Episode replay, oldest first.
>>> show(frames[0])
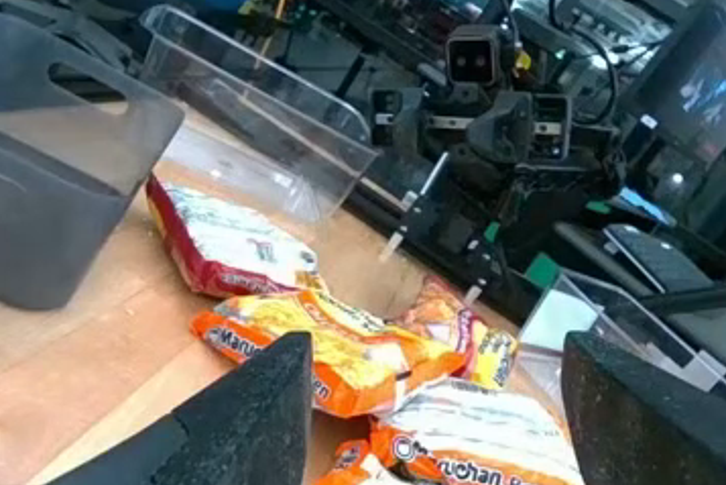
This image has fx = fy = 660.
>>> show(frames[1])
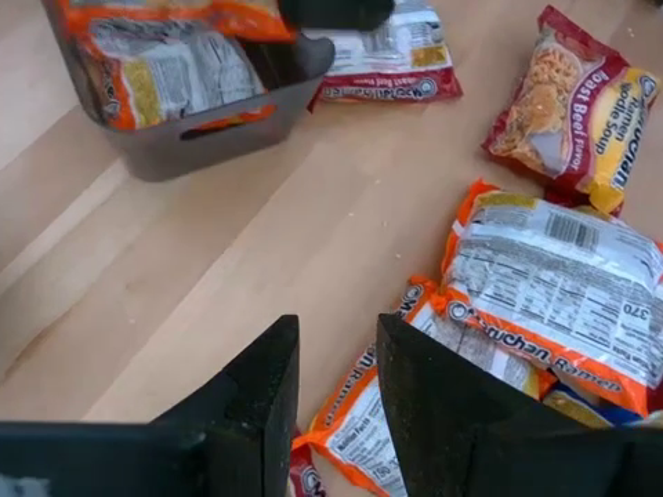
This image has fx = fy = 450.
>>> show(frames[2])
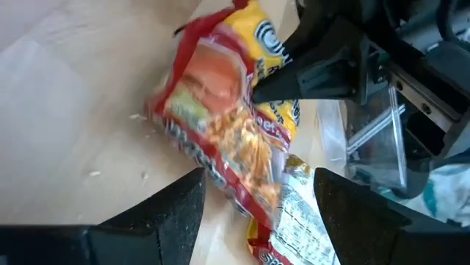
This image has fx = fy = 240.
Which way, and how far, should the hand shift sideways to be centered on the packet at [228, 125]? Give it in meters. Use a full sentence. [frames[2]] Measured left/right from the fingertips, the packet at [228, 125] sits 0.016 m left.
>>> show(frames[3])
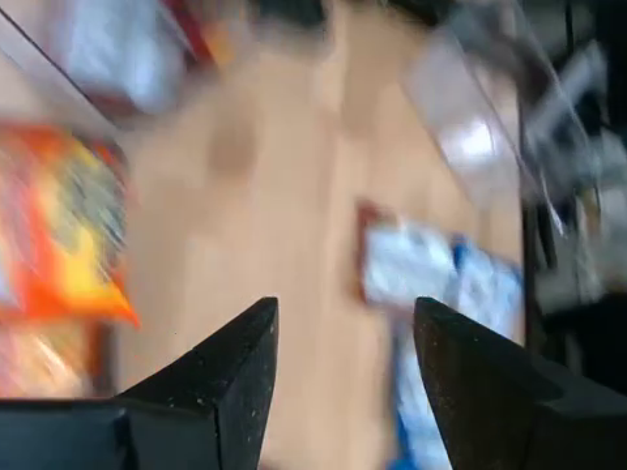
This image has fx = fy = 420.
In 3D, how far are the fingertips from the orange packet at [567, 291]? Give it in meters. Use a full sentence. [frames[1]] The gap from the gripper tips to the orange packet at [567, 291] is around 0.213 m.
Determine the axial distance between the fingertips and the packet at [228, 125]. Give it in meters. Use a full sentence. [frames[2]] The approach depth from the fingertips to the packet at [228, 125] is about 0.038 m.
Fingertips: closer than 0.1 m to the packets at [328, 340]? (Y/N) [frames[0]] N.
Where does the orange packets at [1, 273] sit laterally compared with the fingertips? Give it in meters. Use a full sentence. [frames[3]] Centering the tool tip on the orange packets at [1, 273] calls for a sideways translation of 0.168 m left.
